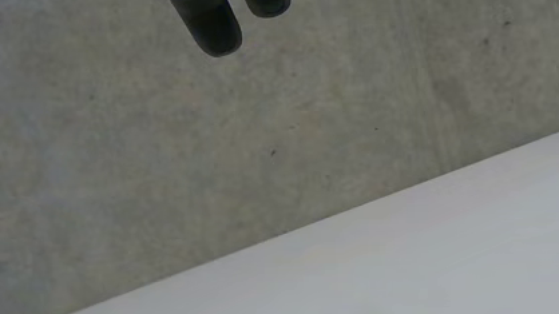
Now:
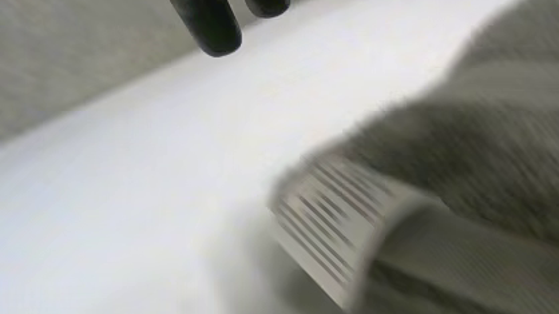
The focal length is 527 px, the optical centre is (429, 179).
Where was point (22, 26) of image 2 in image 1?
[298, 147]
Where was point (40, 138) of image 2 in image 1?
[293, 244]
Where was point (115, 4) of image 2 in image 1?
[370, 135]
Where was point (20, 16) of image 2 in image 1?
[299, 140]
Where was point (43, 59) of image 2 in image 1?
[306, 175]
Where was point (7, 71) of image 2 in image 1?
[278, 183]
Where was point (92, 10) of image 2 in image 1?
[352, 138]
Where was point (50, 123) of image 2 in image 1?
[298, 231]
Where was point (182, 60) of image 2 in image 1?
[413, 188]
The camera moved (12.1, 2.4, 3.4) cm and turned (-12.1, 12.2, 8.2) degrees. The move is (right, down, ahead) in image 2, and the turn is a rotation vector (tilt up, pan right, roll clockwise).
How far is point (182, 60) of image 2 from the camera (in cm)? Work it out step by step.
In image 1: (413, 188)
Lens distortion: small
With the camera's turn undone = (413, 188) rotated by (12.1, -12.2, -8.2) degrees = (290, 85)
Disparity in x = 290 - 182 = 108 px
Pixels from centre = 290 - 429 = -139 px
Depth = (focal length · move right - pixels from centre · move ahead) / disparity = (527 · 12.1 - (-139) · 3.4) / 108 = (6376.7 - (-472.6)) / 108 = 6849.3 / 108 = 63.4 cm
